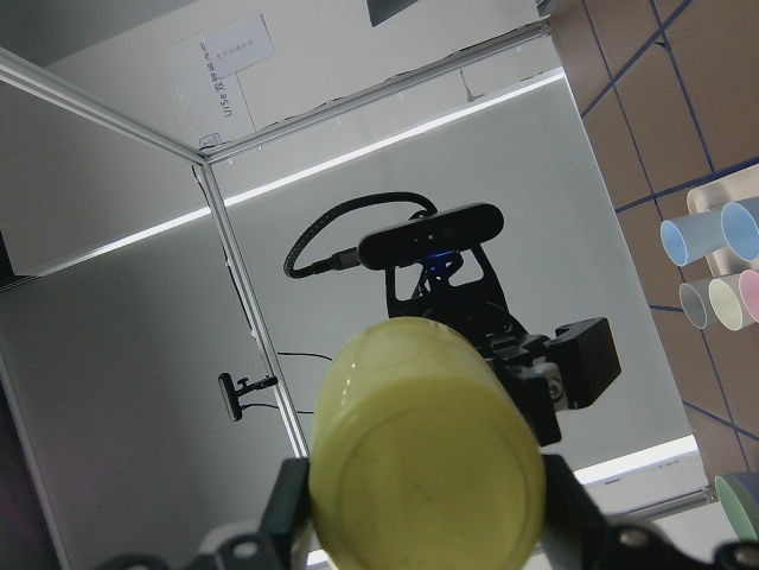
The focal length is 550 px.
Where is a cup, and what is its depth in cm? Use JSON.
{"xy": [691, 236], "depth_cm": 81.9}
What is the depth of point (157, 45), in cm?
251.5
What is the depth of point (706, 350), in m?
1.097
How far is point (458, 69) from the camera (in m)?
1.333
